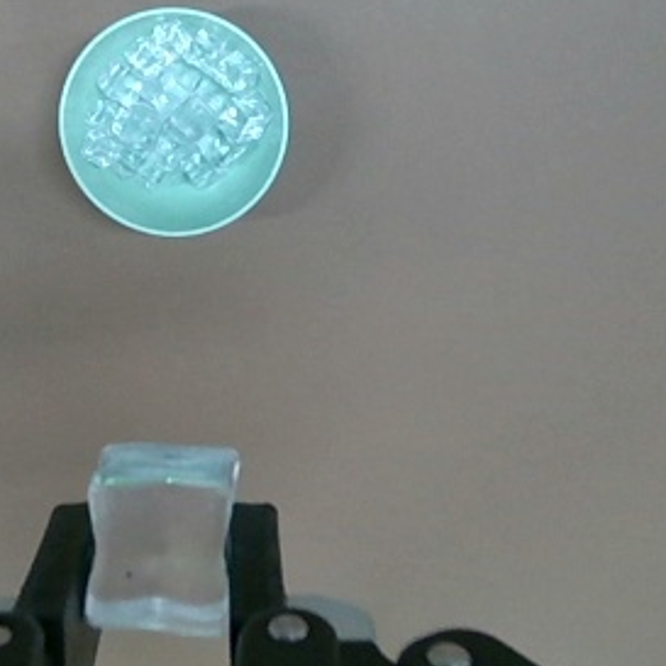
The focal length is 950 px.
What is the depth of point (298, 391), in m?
0.638
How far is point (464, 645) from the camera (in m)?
0.109
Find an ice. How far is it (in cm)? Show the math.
Pixel: (162, 498)
Edges: (153, 630), (166, 445)
Size in the image = sqrt((166 - 153)**2 + (630 - 445)**2) = 185 px
Physical size ~ 3.1 cm
Distance from the camera = focal length * physical size / size in the image = 950 * 3.1 / 185 = 15.9 cm
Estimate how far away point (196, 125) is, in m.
0.574
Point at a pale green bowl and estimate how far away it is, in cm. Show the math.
Pixel: (174, 208)
Edges: (59, 121), (289, 121)
Size in the image = 289 - 59 = 230 px
Physical size ~ 13.5 cm
Distance from the camera = focal length * physical size / size in the image = 950 * 13.5 / 230 = 55.8 cm
